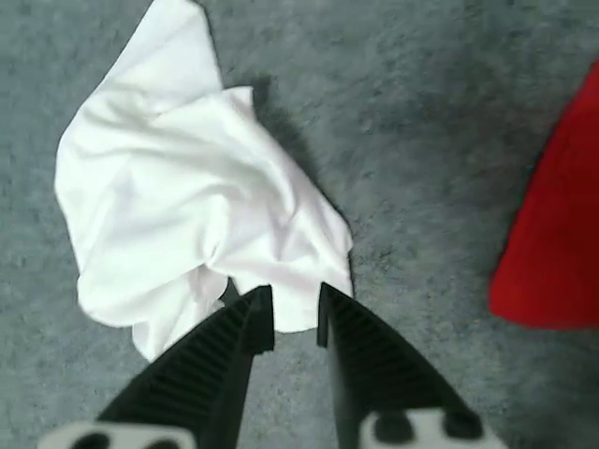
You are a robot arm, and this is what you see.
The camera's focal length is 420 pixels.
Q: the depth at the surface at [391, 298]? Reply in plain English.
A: The surface at [391, 298] appears at a camera distance of 27 cm.
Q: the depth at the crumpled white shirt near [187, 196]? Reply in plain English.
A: The crumpled white shirt near [187, 196] appears at a camera distance of 23 cm.
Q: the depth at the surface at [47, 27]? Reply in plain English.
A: The surface at [47, 27] appears at a camera distance of 31 cm.
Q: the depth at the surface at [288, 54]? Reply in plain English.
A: The surface at [288, 54] appears at a camera distance of 28 cm.
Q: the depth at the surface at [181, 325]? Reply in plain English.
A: The surface at [181, 325] appears at a camera distance of 25 cm.
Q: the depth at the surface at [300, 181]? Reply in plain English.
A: The surface at [300, 181] appears at a camera distance of 25 cm.
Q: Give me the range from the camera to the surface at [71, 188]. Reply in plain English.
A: The camera is separated from the surface at [71, 188] by 26 cm.
